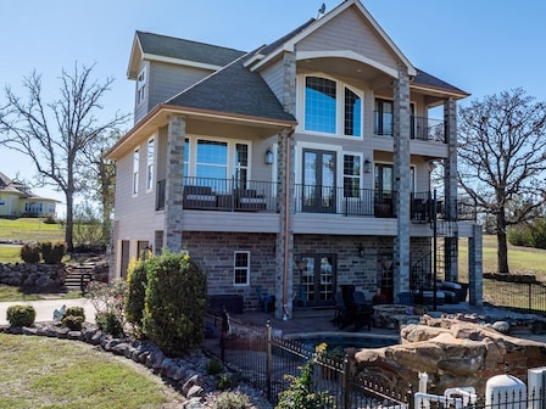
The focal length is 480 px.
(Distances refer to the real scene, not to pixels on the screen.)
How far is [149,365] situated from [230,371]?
2.19 meters

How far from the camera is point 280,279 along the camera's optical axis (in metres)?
16.0

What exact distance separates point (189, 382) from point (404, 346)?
403 centimetres

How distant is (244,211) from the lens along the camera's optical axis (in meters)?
16.7

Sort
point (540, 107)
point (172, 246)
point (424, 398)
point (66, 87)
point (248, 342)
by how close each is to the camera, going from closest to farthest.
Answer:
point (424, 398) < point (248, 342) < point (172, 246) < point (540, 107) < point (66, 87)

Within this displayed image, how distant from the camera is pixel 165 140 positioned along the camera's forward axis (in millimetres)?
17341

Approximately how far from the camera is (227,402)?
306 inches

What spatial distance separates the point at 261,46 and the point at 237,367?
1606 centimetres

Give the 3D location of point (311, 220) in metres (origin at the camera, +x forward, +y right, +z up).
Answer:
(16.70, 1.36, -0.57)

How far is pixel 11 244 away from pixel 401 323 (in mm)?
31567

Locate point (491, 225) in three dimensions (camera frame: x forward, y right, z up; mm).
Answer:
(30890, 14548, -1412)

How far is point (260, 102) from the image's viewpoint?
1655 cm

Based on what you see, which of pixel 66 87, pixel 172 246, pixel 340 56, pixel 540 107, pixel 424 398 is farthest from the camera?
pixel 66 87

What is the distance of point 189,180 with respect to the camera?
16919 mm

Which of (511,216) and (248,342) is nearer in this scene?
(248,342)

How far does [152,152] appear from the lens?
1812 centimetres

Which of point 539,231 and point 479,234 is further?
point 539,231

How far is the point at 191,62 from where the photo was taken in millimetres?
20979

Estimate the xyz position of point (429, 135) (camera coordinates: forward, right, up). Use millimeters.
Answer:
(21566, 7226, 3181)

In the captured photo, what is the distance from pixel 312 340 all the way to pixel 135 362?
4.61 meters

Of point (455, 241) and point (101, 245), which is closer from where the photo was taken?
point (455, 241)

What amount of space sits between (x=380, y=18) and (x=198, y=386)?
51.7 feet

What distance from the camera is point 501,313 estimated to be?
1732 centimetres
